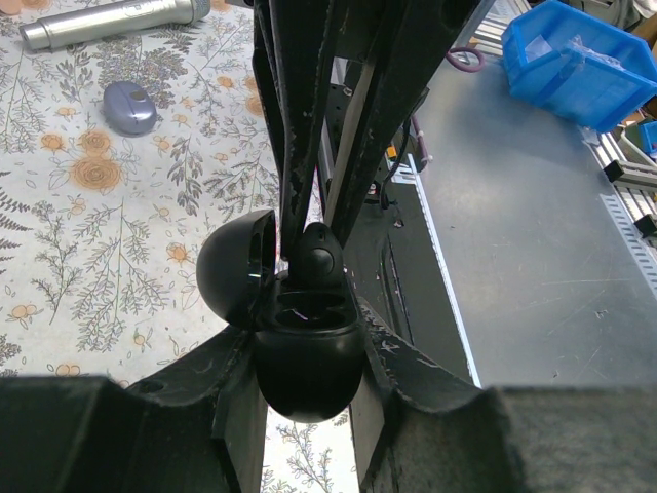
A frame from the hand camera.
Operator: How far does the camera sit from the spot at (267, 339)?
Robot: 8.8 cm
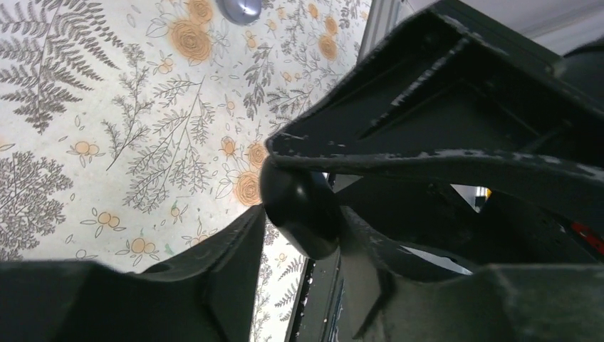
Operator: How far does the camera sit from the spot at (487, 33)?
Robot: 9.5 cm
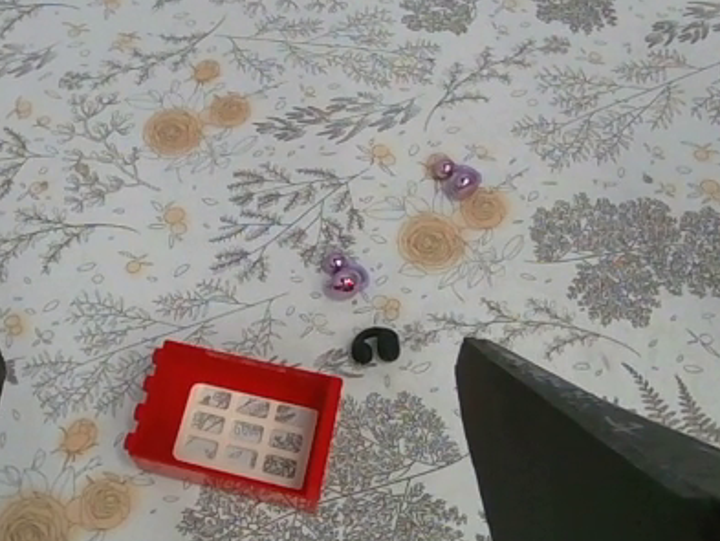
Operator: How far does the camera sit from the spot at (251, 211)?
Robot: 48.7 cm
